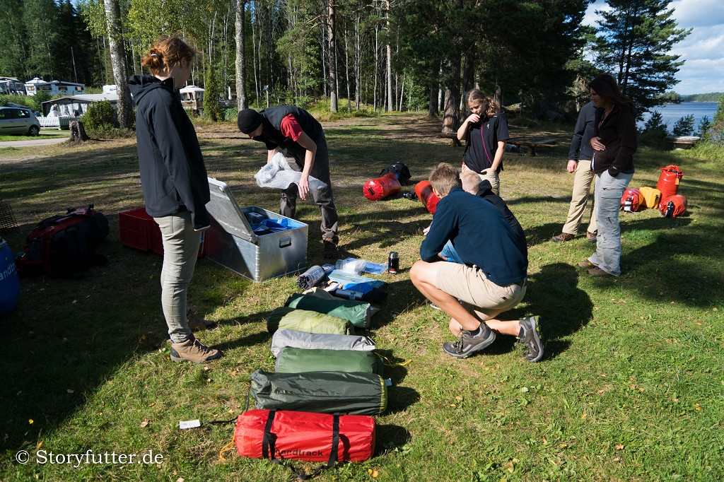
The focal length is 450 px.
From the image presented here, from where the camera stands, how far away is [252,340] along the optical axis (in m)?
3.97

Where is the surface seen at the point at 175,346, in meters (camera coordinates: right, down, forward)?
(-1.47, 0.84, 3.57)

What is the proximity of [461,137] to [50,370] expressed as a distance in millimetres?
4869

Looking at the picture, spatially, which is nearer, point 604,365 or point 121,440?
point 121,440

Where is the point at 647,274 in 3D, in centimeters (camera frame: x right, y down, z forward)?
(344, 40, 543)

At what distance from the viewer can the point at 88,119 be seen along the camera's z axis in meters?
17.4

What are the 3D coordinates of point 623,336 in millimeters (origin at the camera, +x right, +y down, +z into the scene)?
(2371, 869, 4094)

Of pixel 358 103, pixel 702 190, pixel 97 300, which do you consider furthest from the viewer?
pixel 358 103

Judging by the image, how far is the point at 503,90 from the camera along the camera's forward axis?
18.0m

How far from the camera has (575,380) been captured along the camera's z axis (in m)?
3.49

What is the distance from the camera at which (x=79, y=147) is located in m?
15.7

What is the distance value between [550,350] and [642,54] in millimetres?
34109

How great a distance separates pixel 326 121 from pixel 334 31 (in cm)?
517

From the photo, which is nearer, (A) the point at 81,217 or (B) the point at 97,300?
(B) the point at 97,300

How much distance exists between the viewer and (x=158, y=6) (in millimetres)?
21453

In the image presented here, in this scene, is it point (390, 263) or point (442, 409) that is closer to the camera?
point (442, 409)

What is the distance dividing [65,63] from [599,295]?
81.0 m

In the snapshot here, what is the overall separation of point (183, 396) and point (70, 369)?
3.26 feet

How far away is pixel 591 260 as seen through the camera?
5.51 meters

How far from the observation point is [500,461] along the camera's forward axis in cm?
275

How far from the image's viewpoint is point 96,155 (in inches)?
544

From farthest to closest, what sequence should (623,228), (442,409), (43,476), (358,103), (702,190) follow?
(358,103)
(702,190)
(623,228)
(442,409)
(43,476)

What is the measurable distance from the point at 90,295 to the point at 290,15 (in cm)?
5274
